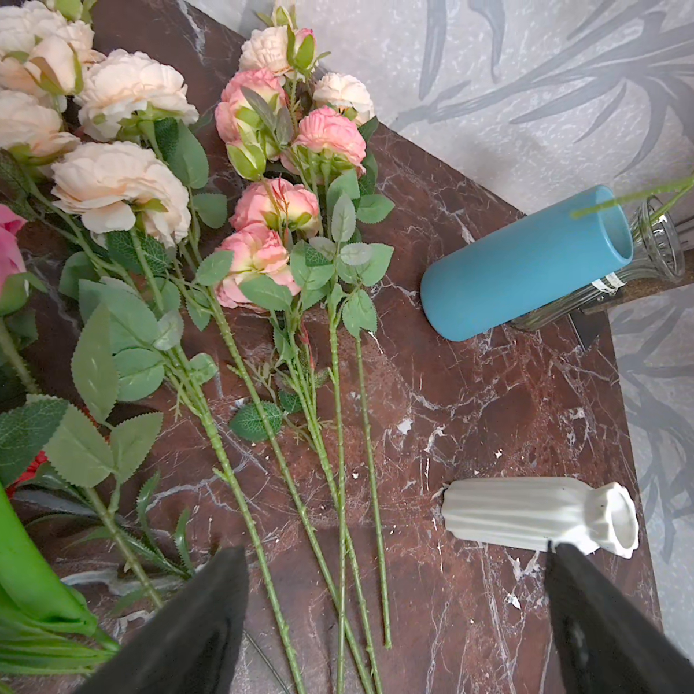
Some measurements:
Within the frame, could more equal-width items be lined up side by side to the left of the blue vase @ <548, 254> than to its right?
Yes.
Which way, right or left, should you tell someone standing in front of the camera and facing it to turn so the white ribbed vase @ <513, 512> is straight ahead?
Left.
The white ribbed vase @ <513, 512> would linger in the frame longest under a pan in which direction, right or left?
Right.
